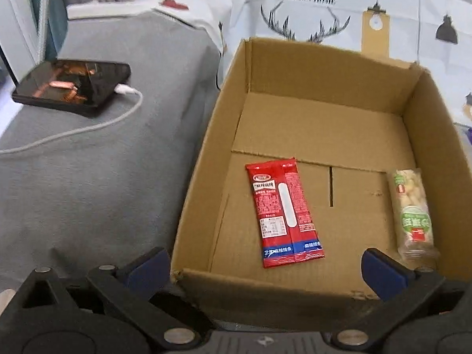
Let me know the depth of the red wafer pack seen at (287, 227).
A. 1.134 m
B. 0.323 m
C. 0.746 m
D. 0.491 m
Answer:
B
What's the red wafer pack seen at (287, 227)'s width?
A. 0.016 m
B. 0.031 m
C. 0.059 m
Answer:
C
